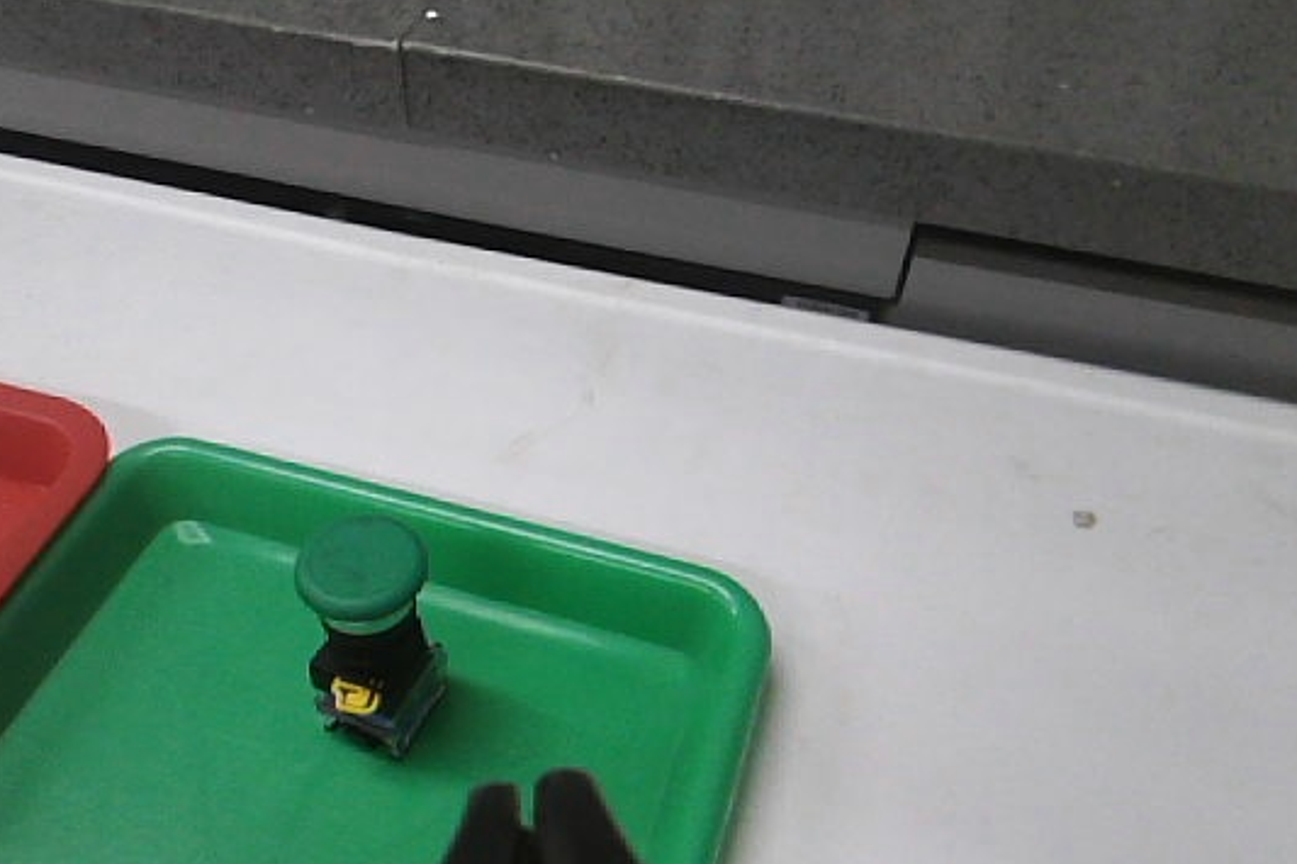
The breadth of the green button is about 37 mm.
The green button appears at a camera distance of 341 mm.
